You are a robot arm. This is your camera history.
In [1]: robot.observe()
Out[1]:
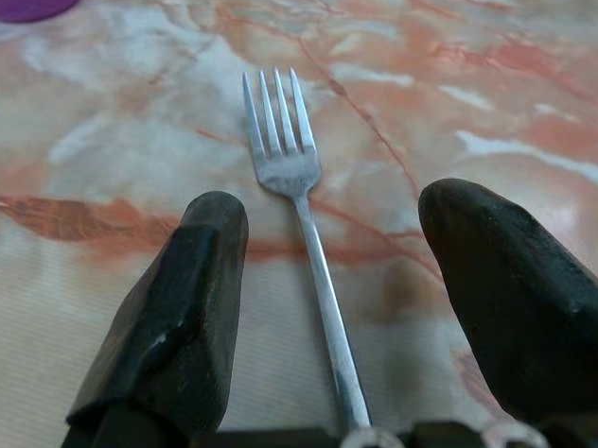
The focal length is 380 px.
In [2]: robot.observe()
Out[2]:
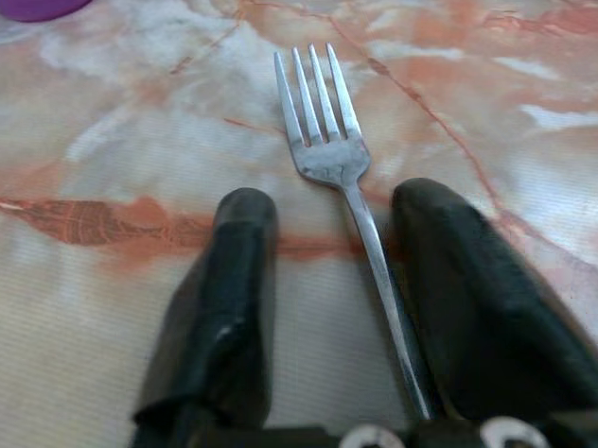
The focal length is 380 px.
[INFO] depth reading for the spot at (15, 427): 83 mm
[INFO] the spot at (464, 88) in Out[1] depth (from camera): 166 mm
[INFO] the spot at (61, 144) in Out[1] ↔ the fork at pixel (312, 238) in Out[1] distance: 112 mm
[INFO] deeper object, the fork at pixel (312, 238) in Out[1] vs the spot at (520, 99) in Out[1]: the spot at (520, 99) in Out[1]
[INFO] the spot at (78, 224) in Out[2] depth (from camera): 116 mm
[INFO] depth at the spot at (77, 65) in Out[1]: 183 mm
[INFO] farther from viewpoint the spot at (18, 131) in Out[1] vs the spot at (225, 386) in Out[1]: the spot at (18, 131) in Out[1]
